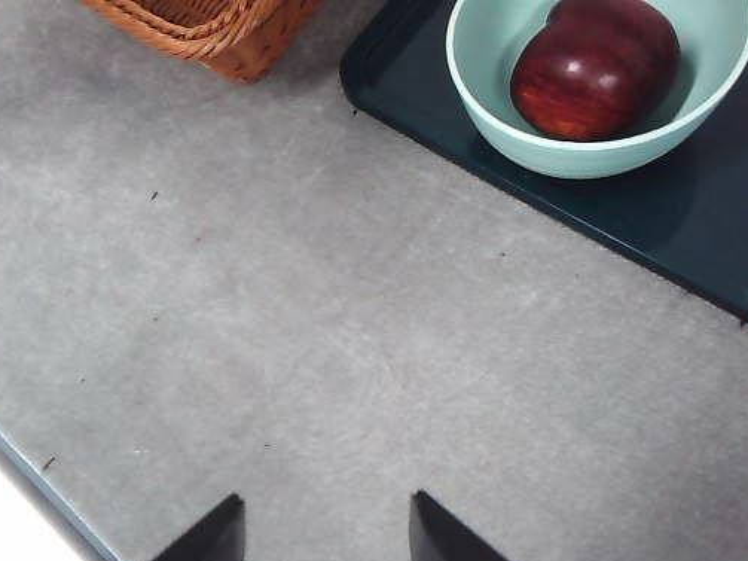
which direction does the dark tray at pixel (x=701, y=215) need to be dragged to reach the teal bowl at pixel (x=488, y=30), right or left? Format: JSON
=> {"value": "left"}
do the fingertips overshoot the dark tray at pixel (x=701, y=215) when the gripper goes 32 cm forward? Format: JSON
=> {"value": true}
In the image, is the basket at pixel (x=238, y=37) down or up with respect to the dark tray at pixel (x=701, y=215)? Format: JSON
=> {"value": "up"}
